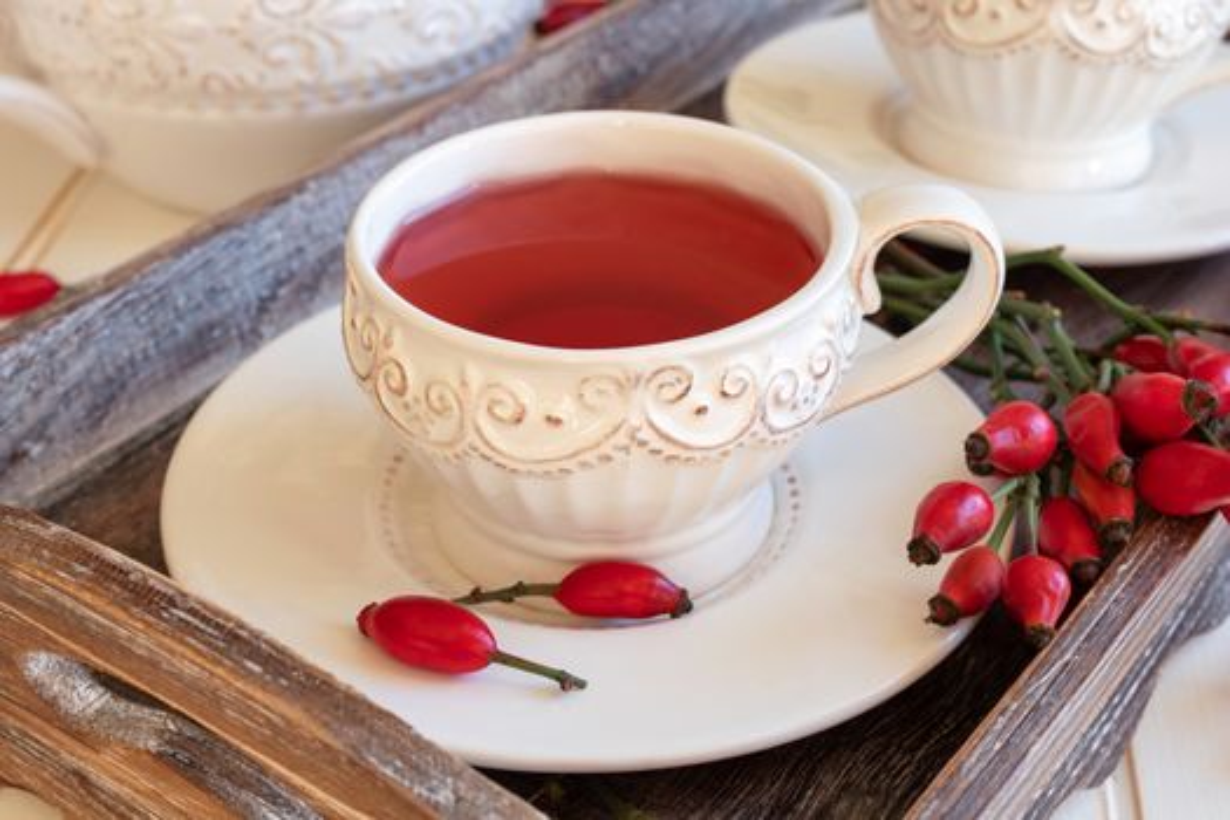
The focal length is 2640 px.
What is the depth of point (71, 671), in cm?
48.9
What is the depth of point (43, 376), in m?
0.559
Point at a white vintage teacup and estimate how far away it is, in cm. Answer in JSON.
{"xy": [638, 404], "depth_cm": 48.4}
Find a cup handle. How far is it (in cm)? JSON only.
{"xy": [950, 315], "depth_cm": 52.9}
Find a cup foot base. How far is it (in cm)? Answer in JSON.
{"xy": [558, 556], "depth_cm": 52.0}
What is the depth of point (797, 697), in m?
0.483
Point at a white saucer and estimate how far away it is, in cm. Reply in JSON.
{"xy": [661, 685], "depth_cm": 48.8}
